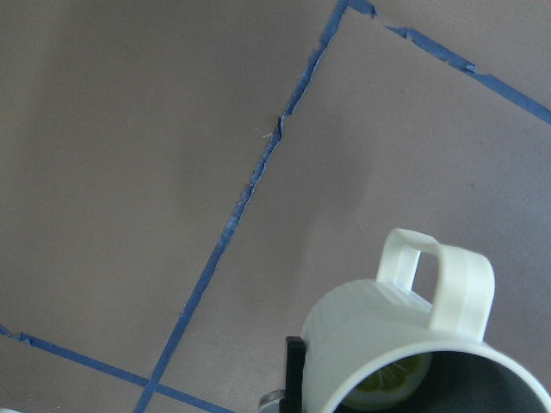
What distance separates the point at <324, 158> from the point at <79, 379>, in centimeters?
Approximately 31.6 cm

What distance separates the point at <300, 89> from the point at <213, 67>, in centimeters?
Approximately 7.3 cm

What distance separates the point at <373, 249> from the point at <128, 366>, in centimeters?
Approximately 26.0 cm

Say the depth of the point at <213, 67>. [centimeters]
Approximately 32.6 cm

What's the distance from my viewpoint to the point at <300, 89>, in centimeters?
Approximately 33.4 cm

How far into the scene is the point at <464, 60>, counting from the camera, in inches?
Approximately 13.3 in

